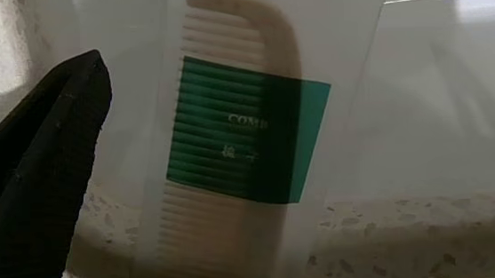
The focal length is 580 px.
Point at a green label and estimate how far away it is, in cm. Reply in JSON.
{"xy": [250, 113], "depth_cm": 11.4}
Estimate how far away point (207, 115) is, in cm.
11.4
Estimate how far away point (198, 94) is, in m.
0.113
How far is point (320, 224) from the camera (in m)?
0.135
